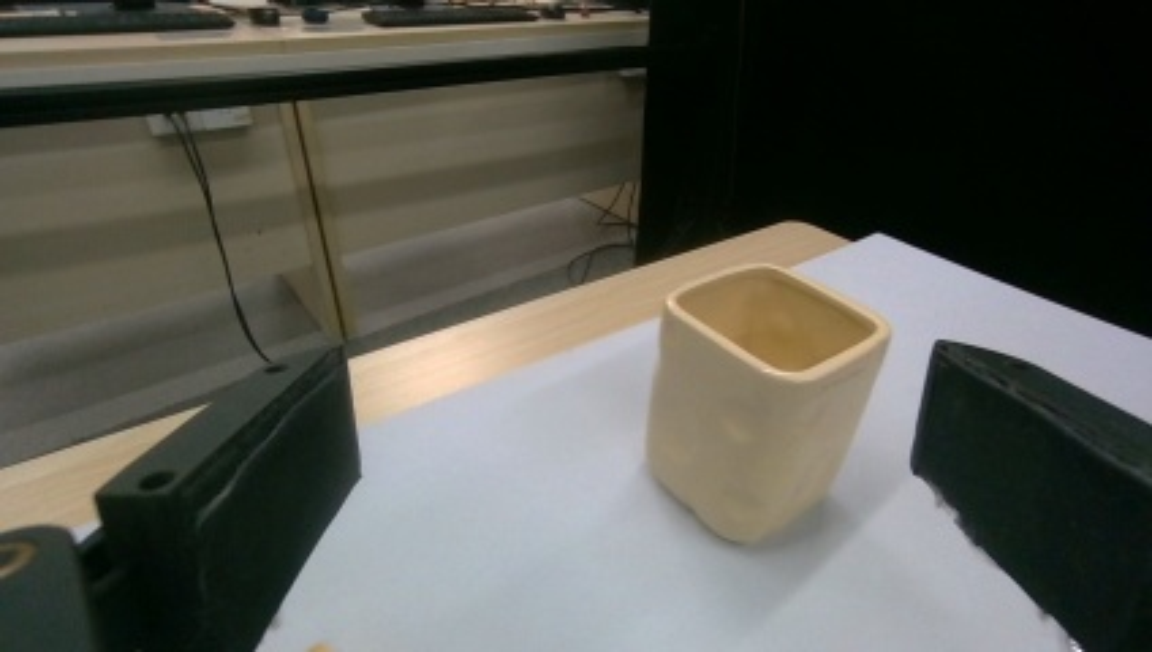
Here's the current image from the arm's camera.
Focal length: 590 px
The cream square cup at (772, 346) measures 10 cm across.
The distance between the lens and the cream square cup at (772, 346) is 32 cm.
